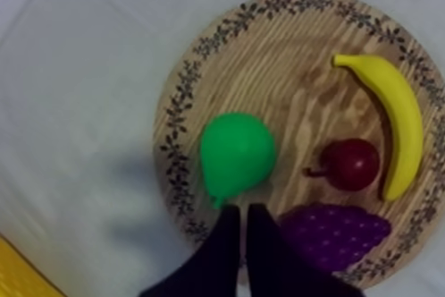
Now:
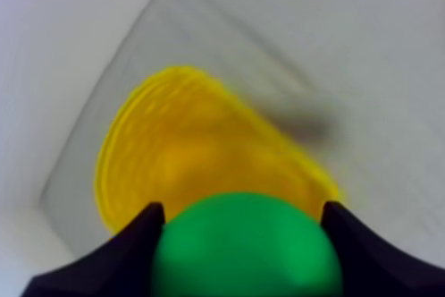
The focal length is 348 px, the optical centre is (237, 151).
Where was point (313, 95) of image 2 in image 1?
[58, 245]
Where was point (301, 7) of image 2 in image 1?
[46, 170]
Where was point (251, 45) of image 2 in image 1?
[15, 200]
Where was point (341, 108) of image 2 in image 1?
[79, 258]
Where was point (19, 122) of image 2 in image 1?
out of view
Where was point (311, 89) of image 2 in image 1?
[57, 241]
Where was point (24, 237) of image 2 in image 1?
out of view
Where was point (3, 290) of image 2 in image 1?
out of view
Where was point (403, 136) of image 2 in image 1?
[130, 282]
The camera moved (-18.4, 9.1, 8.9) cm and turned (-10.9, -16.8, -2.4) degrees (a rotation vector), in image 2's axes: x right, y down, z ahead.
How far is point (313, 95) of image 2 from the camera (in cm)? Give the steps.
In image 1: (58, 245)
Lens distortion: too large to triangulate
Estimated depth ≈ 35.4 cm
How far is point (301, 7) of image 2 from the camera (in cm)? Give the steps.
In image 1: (46, 170)
Lens distortion: too large to triangulate
Estimated depth ≈ 34.2 cm
